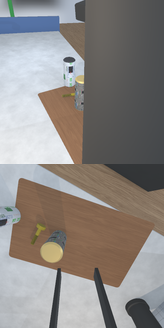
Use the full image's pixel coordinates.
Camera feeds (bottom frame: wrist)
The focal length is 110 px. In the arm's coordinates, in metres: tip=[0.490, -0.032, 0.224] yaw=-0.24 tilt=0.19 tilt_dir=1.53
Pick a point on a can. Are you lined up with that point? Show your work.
Can: pixel (54, 247)
Spot straight below the gripper: (75, 235)
Gap right in the image: about -0.050 m
Gap up in the image: about 0.009 m (as if seen from straight overhead; perspective puts the point's pixel below the landing spot)
Image right, in the arm's axes = (cos(yaw), sin(yaw)) = (cos(-0.24), sin(-0.24)) = (0.971, -0.238)
Image up, in the arm's axes = (-sin(yaw), cos(yaw)) = (0.238, 0.971)
Move = gap right * image right + gap up * image up = -0.050 * (0.971, -0.238) + 0.009 * (0.238, 0.971) = (-0.046, 0.021) m
Target = tip + move = (0.490, -0.032) + (-0.046, 0.021) = (0.444, -0.011) m
Length of the move = sqrt((-0.046)^2 + 0.021^2) = 0.051 m
Lined up (within 0.02 m)? 0.051 >= 0.02, so no
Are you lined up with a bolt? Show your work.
Bolt: pixel (40, 228)
Spot straight below the gripper: (75, 235)
Gap right in the image: about -0.110 m
Gap up in the image: about 0.031 m
Image right, in the arm's axes = (cos(yaw), sin(yaw)) = (cos(-0.24), sin(-0.24)) = (0.971, -0.238)
Image up, in the arm's axes = (-sin(yaw), cos(yaw)) = (0.238, 0.971)
Move = gap right * image right + gap up * image up = -0.110 * (0.971, -0.238) + 0.031 * (0.238, 0.971) = (-0.099, 0.056) m
Target = tip + move = (0.490, -0.032) + (-0.099, 0.056) = (0.391, 0.024) m
Length of the move = sqrt((-0.099)^2 + 0.056^2) = 0.114 m
Lined up (within 0.02 m)? 0.114 >= 0.02, so no
